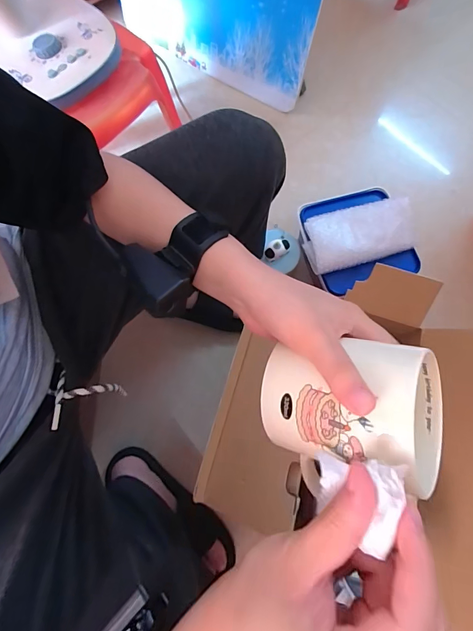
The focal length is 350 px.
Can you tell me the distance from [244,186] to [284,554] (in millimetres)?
282

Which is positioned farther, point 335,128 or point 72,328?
point 335,128

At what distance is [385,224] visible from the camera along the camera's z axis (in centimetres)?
59.3

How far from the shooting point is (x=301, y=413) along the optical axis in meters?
0.24

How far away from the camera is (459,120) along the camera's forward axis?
30.68 inches

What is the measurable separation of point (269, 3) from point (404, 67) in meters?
0.47

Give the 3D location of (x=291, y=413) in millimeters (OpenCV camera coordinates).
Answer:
(35, 55, 244)

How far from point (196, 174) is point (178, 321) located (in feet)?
1.48

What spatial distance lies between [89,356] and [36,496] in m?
0.12

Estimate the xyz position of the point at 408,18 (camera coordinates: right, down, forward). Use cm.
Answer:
(52.0, -89.0, 85.5)

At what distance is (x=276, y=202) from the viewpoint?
781 mm

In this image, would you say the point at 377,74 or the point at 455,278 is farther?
the point at 377,74

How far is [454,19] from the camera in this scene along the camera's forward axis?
2.744ft

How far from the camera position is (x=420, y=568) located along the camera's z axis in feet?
0.56

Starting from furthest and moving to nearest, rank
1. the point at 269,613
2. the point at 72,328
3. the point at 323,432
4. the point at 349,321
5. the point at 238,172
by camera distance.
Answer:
the point at 72,328 > the point at 238,172 > the point at 349,321 > the point at 323,432 > the point at 269,613

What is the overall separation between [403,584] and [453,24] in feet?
4.24

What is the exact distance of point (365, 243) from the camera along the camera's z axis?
23.59 inches

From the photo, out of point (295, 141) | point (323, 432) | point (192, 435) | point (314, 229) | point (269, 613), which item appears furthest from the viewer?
point (295, 141)

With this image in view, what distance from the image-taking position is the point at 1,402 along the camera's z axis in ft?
1.20

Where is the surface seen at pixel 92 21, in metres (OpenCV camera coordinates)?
(-0.223, -0.454, 0.453)

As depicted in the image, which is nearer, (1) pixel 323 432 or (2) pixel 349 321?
(1) pixel 323 432

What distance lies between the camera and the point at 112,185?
11.80 inches

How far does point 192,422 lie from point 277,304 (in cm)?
52.3
